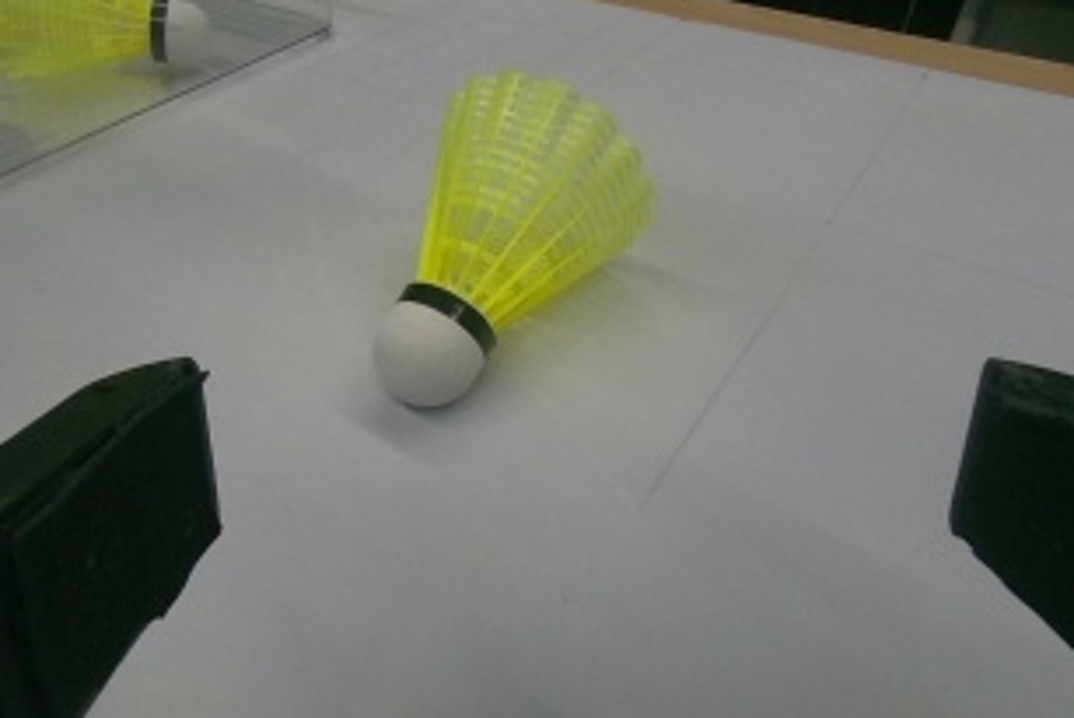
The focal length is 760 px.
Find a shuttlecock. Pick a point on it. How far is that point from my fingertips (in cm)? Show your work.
Where the fingertips would meet: at (579, 408), depth ≈ 11.2 cm
Shuttlecock: at (543, 194), depth ≈ 18.5 cm
Forward = object depth − fingertip depth = 18.5 − 11.2 = 7.3 cm
Right of the fingertips ≈ -0.3 cm
Down from the fingertips ≈ -4.8 cm
Total distance = √(forward² + right² + down²) = √(7.3² + (-0.3)² + (-4.8)²) = 8.7 cm
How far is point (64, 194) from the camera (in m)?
0.265
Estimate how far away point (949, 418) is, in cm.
18.5
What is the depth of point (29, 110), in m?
0.312
